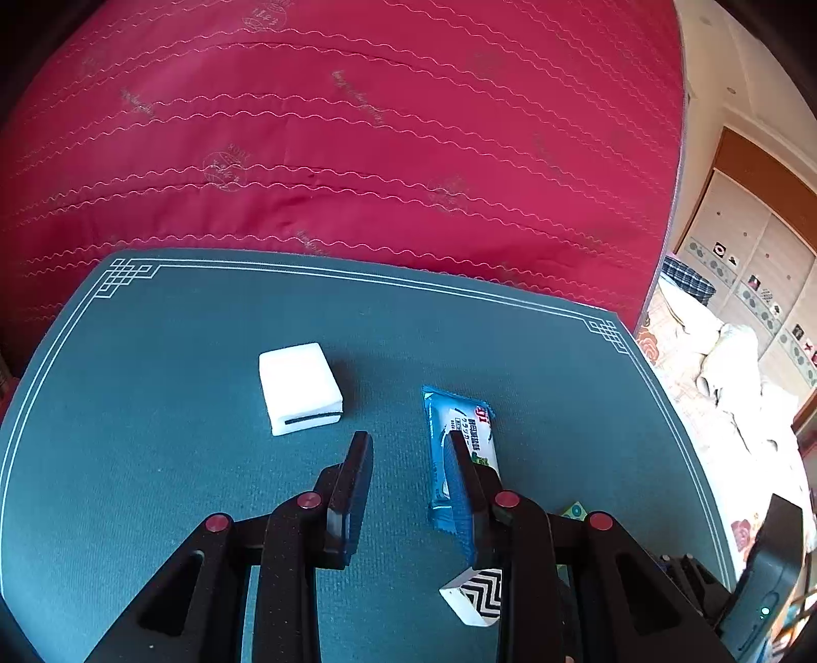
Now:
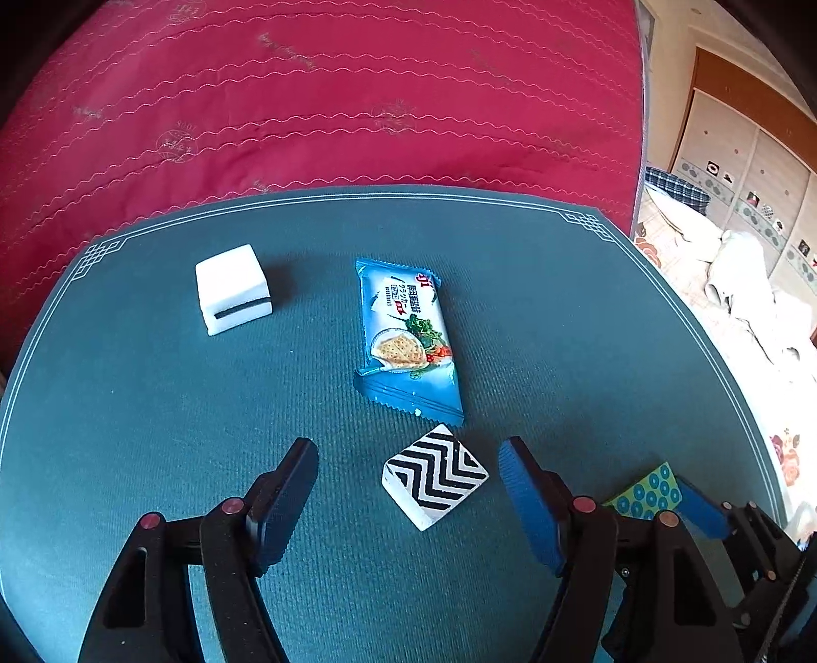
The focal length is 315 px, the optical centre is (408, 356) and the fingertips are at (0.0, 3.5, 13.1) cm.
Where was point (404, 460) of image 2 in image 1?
[473, 585]
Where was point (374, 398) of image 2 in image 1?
[440, 526]
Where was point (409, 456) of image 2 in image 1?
[476, 582]
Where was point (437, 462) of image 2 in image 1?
[494, 586]
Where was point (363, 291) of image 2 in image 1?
[431, 421]
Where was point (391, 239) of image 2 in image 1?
[442, 347]
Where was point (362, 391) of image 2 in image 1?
[432, 520]
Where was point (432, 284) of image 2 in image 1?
[488, 419]
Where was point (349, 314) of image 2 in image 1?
[413, 434]
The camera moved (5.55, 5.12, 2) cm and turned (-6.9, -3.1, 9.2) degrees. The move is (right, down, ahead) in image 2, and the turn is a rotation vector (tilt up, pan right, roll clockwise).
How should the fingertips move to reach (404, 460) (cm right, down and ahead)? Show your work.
Match in image 1: (473, 585)
Lens distortion: too large to triangulate
Depth by eye ~ 11.6 cm
Right of the camera ~ -0.1 cm
Down from the camera ~ 4.0 cm
Offset = (right, down, depth) - fingertips = (-0.1, 4.0, 11.6) - (0.0, 3.5, 13.1) = (-0.1, 0.5, -1.5) cm
Between the fingers? yes
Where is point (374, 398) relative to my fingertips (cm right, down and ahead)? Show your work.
Match in image 1: (440, 526)
Lens distortion: large, but it has little effect on this depth
Corrected for the turn = (440, 526) rotated by (6.9, 3.1, -9.2) degrees = (478, 473)
Disparity in x = 478 - 374 = 104 px
Pixels from centre = 478 - 408 = 70 px
Depth = (focal length * move right - pixels from centre * move ahead) / disparity = (315 * 5.55 - 70 * 2) / 104 = (1748.25 - 140) / 104 = 1608.25 / 104 = 15.5 cm
Right of the camera = (x - centre x) * depth / focal length = (374 - 408) * 15.5 / 315 = -1.7 cm
Down from the camera = (y - centre y) * depth / focal length = (398 - 356) * 15.5 / 315 = 2.1 cm
Offset = (right, down, depth) - fingertips = (-1.7, 2.1, 15.5) - (0.0, 3.5, 13.1) = (-1.7, -1.4, 2.4) cm
Between the fingers? no
